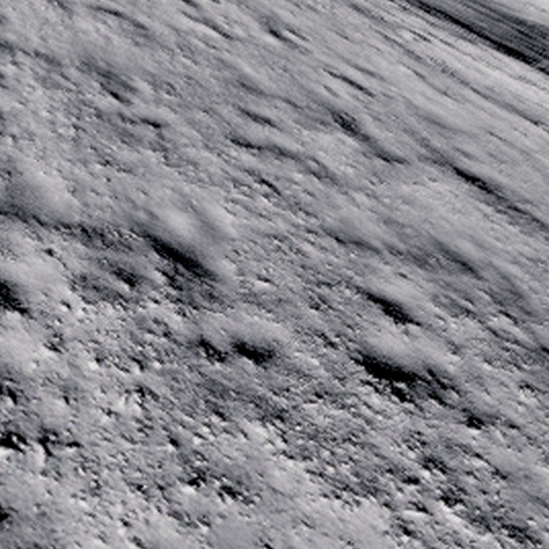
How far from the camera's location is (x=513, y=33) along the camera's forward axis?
26.5 metres

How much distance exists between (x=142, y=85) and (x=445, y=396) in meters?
6.08

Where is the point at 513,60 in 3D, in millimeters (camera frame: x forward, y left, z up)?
(21021, -7144, 6632)

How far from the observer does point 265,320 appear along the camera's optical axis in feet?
20.9

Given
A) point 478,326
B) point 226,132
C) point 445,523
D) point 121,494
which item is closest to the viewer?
point 121,494

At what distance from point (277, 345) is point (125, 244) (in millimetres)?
1791

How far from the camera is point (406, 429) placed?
236 inches

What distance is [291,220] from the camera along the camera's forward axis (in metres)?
8.03

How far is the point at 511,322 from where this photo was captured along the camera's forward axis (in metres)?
8.05

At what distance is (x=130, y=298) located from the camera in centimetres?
587

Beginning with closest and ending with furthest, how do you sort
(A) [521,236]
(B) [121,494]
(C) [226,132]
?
(B) [121,494] → (C) [226,132] → (A) [521,236]

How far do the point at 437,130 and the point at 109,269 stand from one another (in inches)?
334

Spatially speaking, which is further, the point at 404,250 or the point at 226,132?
the point at 226,132

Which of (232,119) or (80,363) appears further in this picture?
(232,119)

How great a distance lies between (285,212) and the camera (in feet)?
26.7

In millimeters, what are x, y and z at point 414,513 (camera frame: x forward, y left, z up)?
(5307, -1009, -1776)

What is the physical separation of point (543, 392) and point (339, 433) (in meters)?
2.68

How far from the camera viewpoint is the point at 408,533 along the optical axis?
5.13 meters

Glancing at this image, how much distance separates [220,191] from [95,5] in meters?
5.87

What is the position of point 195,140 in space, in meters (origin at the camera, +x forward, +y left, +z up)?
(8.73, 1.10, 1.84)

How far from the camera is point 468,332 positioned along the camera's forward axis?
7.54m

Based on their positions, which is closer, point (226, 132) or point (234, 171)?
point (234, 171)

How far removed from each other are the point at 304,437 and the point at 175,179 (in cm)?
365
